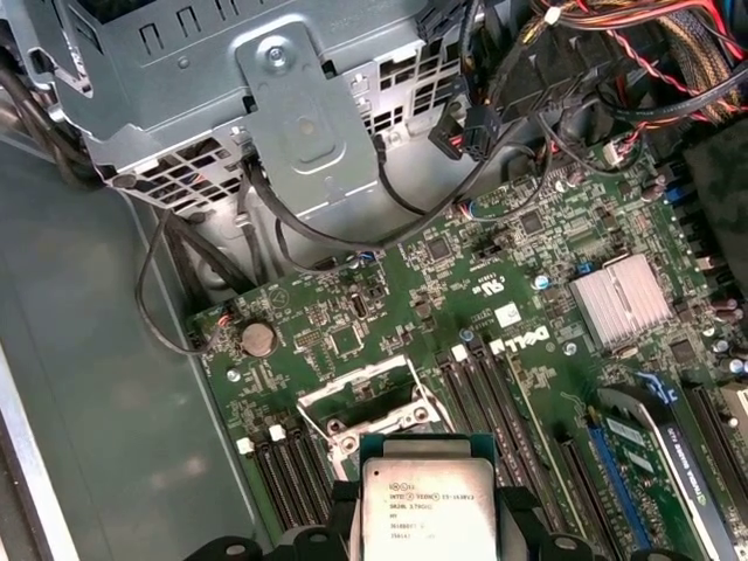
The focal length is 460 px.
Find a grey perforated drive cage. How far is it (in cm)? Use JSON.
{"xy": [292, 106], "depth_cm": 20.5}
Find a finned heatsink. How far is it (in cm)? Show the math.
Position in the image: (623, 302)
Endpoints: (585, 317), (657, 283)
Span in the image = sqrt((657 - 585)^2 + (317 - 283)^2) = 80 px
True span: about 4.7 cm
Distance from the camera = focal length * true span / span in the image = 460 * 4.7 / 80 = 27.0 cm
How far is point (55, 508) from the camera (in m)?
0.136
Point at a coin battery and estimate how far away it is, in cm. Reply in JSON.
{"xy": [257, 339], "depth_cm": 27.9}
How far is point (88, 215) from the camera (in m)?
0.236
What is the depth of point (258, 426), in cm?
28.2
